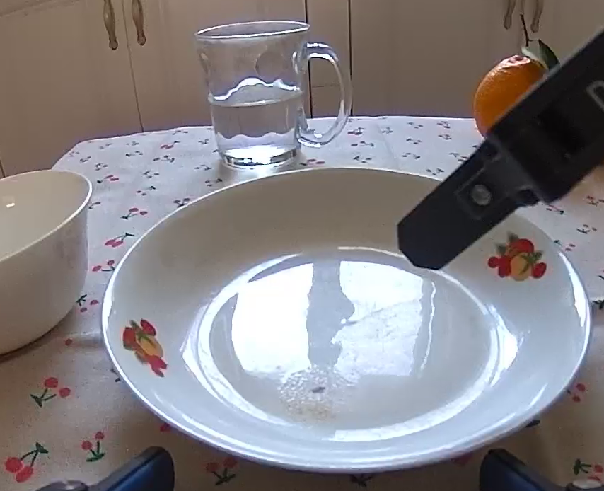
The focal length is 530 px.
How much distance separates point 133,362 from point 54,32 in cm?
107.5

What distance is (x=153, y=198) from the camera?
33.9 centimetres

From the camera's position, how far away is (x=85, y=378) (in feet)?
0.638

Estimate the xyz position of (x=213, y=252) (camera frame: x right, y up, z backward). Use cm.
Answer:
(-4.0, -0.3, -23.8)

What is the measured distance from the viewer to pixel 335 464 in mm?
116

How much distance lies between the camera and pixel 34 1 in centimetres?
93.8

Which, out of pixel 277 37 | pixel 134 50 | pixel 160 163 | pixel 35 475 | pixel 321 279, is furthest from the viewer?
pixel 134 50

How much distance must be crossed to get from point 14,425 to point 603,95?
0.212 m

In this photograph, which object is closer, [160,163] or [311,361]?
[311,361]

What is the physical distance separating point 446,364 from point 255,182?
12.8cm

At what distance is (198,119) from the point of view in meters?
1.115

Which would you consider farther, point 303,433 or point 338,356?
point 338,356

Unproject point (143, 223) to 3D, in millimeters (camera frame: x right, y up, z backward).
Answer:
(-95, 15, -309)

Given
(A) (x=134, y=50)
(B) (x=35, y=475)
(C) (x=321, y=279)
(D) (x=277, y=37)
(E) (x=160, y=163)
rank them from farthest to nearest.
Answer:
(A) (x=134, y=50), (E) (x=160, y=163), (D) (x=277, y=37), (C) (x=321, y=279), (B) (x=35, y=475)

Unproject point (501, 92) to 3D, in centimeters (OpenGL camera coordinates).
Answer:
(14.6, 11.9, -36.5)

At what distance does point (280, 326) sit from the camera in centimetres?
21.3

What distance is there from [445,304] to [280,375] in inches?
3.10

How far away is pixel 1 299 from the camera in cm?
18.1

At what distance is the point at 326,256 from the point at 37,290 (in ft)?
0.433

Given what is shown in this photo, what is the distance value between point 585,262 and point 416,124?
0.230 metres

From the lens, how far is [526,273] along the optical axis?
20.9cm

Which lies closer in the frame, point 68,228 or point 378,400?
point 378,400

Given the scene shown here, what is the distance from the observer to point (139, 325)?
187 mm
